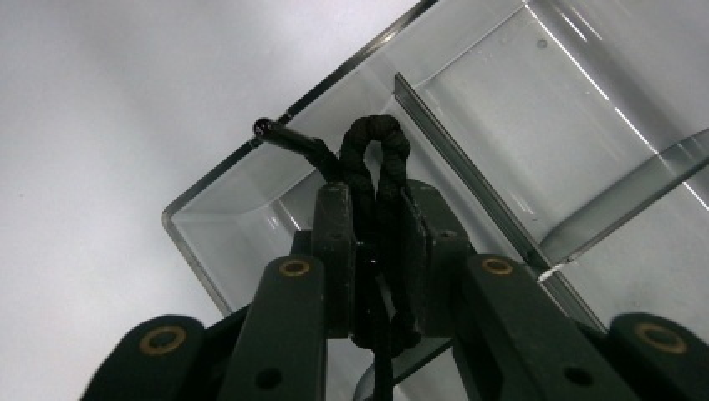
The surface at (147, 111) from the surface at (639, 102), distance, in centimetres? about 15.4 centimetres
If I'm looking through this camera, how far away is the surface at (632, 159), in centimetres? about 10.1 centimetres
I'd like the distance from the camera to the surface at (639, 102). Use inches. about 4.0 inches
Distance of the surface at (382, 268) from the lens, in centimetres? about 8.9 centimetres
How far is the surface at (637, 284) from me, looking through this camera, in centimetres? about 10.0 centimetres
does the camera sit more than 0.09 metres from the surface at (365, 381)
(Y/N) Y
